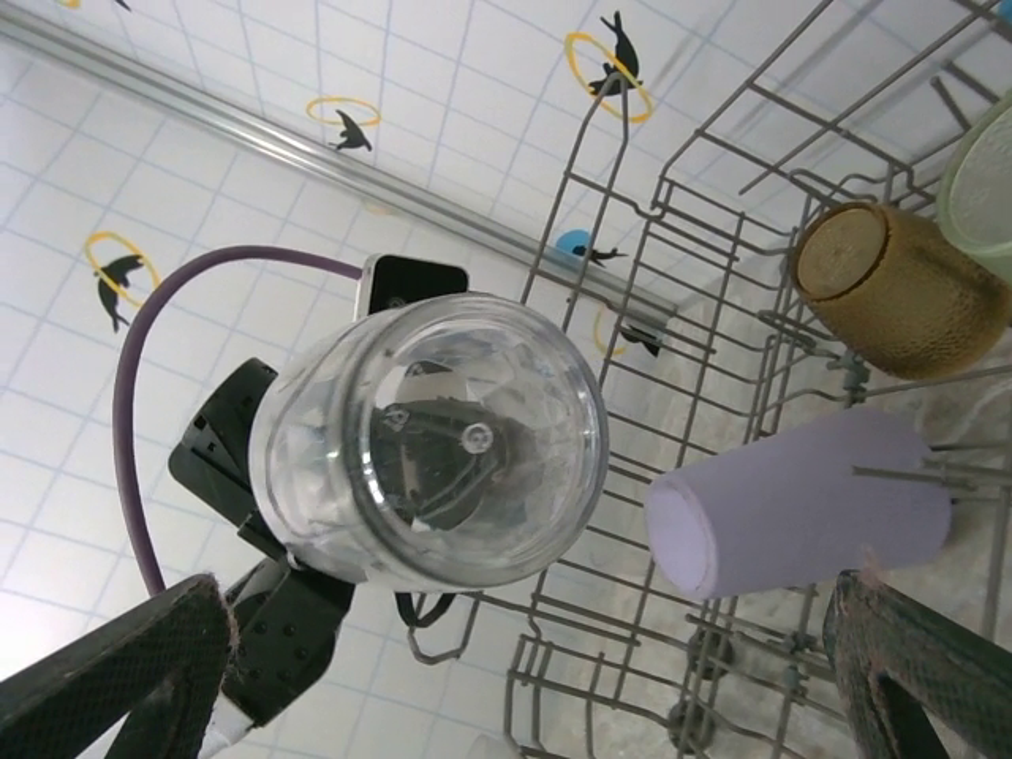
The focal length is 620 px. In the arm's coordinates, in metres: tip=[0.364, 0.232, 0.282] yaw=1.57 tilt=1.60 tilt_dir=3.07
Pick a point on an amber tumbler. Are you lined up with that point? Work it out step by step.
Amber tumbler: pixel (911, 304)
Spot straight below the gripper: right of the picture
Gap right in the picture ≈ 0.069 m, ignoring height (the point only appears left of the landing spot because of the viewpoint)
Gap up in the picture ≈ 0.191 m
Picture right, in the arm's axes = (cos(yaw), sin(yaw)) = (cos(1.57), sin(1.57)) = (0.001, 1.000)
Picture up, in the arm's axes = (-sin(yaw), cos(yaw)) = (-1.000, 0.001)
Move = gap right * picture right + gap up * picture up = 0.069 * (0.001, 1.000) + 0.191 * (-1.000, 0.001) = (-0.191, 0.069) m
Target = tip + move = (0.364, 0.232) + (-0.191, 0.069) = (0.173, 0.301) m
Distance to move = sqrt((-0.191)^2 + 0.069^2) = 0.203 m
Lined up (within 0.02 m)? 0.203 >= 0.02, so no
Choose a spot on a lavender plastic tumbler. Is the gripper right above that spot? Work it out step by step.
Lavender plastic tumbler: pixel (775, 513)
Spot straight below the gripper: right of the picture
Gap right in the picture ≈ -0.036 m
Gap up in the picture ≈ 0.161 m
Picture right, in the arm's axes = (cos(yaw), sin(yaw)) = (cos(1.57), sin(1.57)) = (0.001, 1.000)
Picture up, in the arm's axes = (-sin(yaw), cos(yaw)) = (-1.000, 0.001)
Move = gap right * picture right + gap up * picture up = -0.036 * (0.001, 1.000) + 0.161 * (-1.000, 0.001) = (-0.161, -0.036) m
Target = tip + move = (0.364, 0.232) + (-0.161, -0.036) = (0.203, 0.196) m
Distance to move = sqrt((-0.161)^2 + (-0.036)^2) = 0.165 m
Lined up (within 0.02 m)? 0.165 >= 0.02, so no
